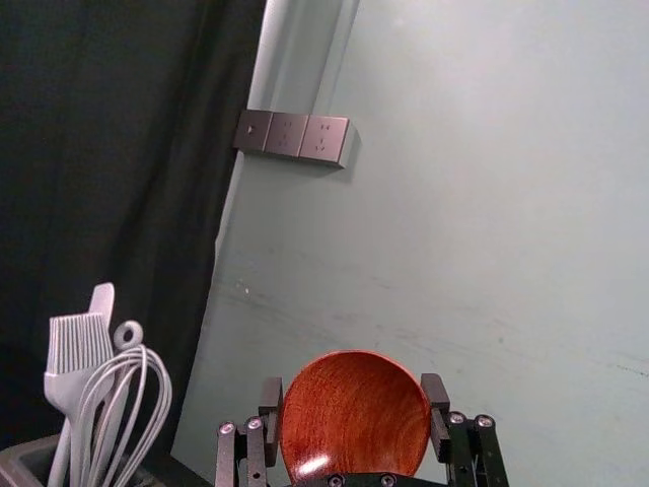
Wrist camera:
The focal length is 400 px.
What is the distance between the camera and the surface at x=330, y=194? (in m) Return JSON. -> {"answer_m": 0.787}
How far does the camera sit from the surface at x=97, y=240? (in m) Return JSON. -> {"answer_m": 0.755}
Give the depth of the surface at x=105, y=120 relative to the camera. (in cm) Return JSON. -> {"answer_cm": 71.5}
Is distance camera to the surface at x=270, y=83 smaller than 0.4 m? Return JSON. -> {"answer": false}
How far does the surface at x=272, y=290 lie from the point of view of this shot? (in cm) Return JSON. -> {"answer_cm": 82.4}
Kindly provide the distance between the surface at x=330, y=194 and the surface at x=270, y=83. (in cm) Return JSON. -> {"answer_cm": 29.4}
